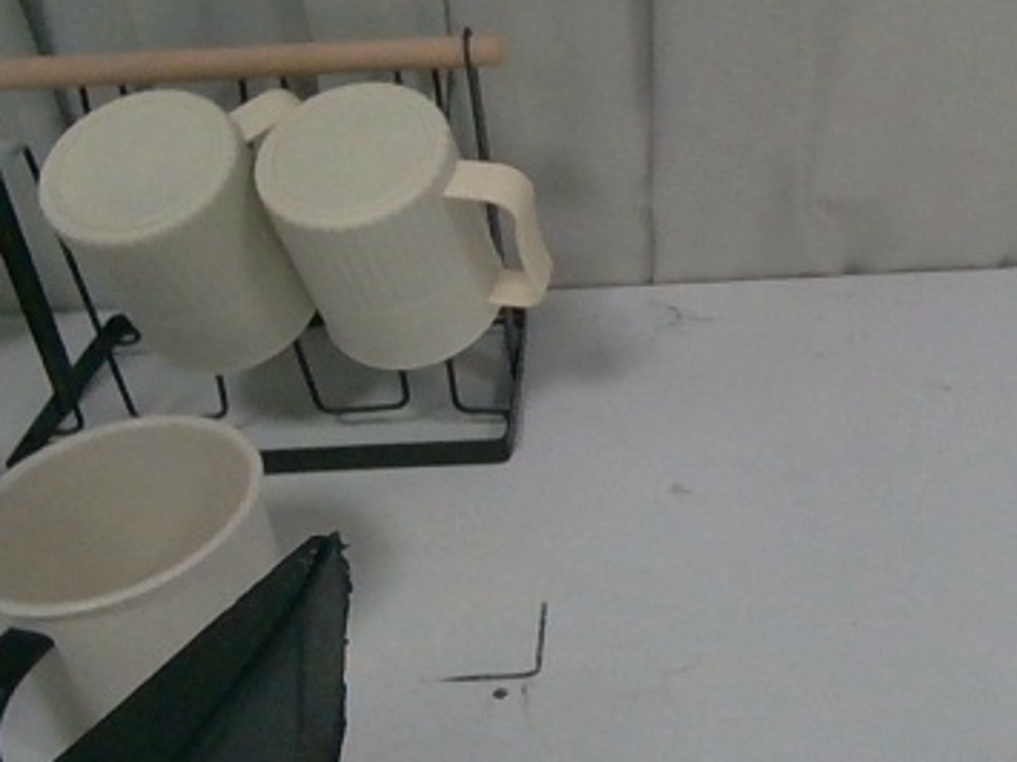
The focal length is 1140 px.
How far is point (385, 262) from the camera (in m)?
0.43
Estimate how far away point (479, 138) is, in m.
0.51
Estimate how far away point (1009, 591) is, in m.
0.45
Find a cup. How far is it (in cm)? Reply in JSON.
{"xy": [104, 548], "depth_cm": 40.7}
